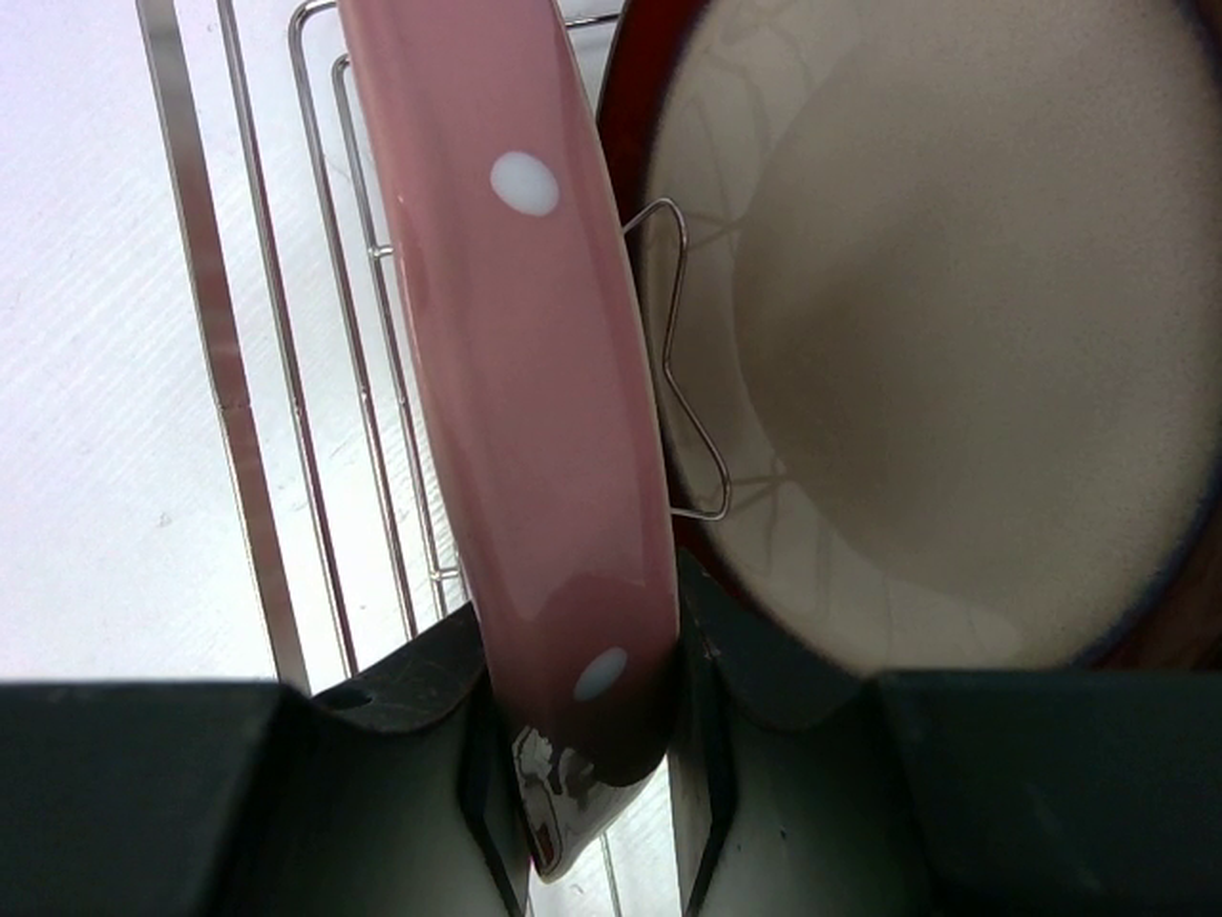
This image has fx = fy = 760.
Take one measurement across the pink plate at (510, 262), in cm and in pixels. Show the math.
True span ≈ 2.6 cm
Edge pixels: (423, 404), (646, 359)
Apparent span = √((646 - 423)² + (404 - 359)²) = 227 px
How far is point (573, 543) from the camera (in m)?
0.087
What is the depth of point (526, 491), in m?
0.083
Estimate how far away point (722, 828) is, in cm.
6.6
